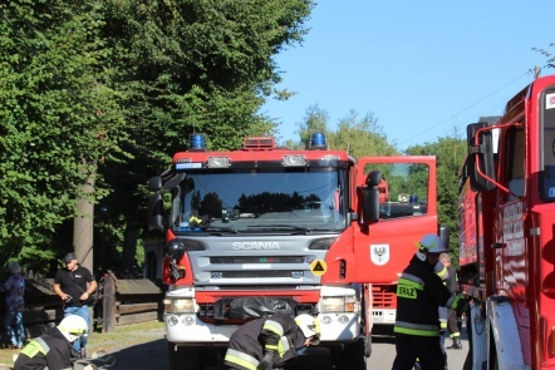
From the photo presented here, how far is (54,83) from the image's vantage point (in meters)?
17.9

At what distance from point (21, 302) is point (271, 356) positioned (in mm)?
11469

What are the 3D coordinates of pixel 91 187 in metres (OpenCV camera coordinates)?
(-4.03, 0.06, 22.62)

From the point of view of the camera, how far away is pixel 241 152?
14148mm

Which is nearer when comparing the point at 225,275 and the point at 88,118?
the point at 225,275

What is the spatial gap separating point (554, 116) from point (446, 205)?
198ft

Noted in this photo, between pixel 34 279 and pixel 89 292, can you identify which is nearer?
pixel 89 292

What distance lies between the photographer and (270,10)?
31.2 m

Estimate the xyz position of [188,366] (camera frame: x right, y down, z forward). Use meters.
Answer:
(-1.19, 2.45, 14.04)

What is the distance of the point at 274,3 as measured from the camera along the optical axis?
31.3 meters

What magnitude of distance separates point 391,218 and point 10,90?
7.21 m

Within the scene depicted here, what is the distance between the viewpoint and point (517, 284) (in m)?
7.09

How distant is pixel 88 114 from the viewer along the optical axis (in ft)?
60.9

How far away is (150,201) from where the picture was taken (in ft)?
45.6

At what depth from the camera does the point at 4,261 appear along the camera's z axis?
119 ft

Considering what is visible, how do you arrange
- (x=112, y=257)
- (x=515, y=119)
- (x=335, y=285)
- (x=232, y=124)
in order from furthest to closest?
(x=112, y=257) > (x=232, y=124) > (x=335, y=285) > (x=515, y=119)

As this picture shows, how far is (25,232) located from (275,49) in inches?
743

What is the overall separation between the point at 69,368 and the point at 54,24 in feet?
28.4

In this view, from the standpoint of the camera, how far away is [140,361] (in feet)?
57.7

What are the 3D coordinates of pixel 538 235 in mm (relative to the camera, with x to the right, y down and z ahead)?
(1607, 310, 6409)

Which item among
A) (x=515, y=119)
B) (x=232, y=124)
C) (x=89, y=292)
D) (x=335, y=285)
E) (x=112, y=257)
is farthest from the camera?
(x=112, y=257)

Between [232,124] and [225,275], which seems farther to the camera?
[232,124]

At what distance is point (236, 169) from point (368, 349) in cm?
483
